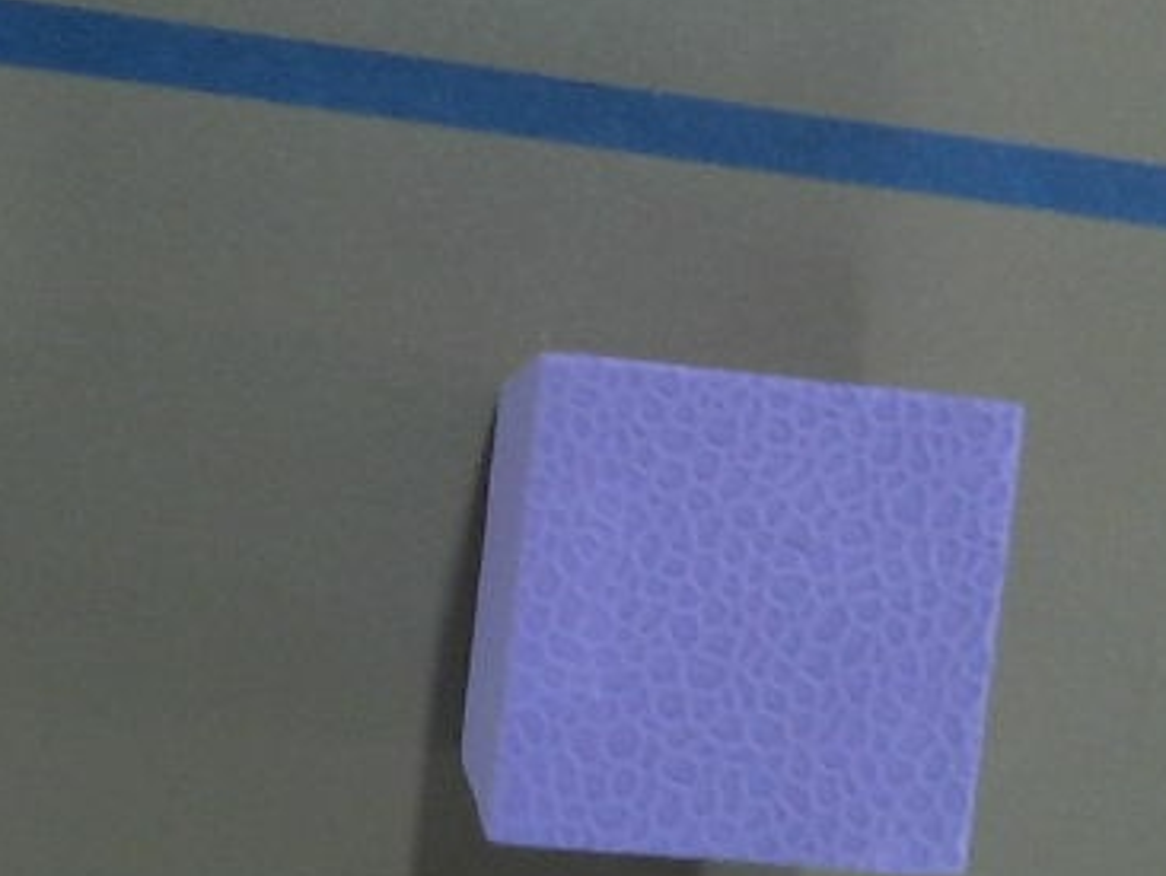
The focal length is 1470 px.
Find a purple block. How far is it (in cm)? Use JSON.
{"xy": [743, 568], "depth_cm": 17.9}
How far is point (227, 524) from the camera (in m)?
0.233
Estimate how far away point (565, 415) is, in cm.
17.7
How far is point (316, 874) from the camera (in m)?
0.239
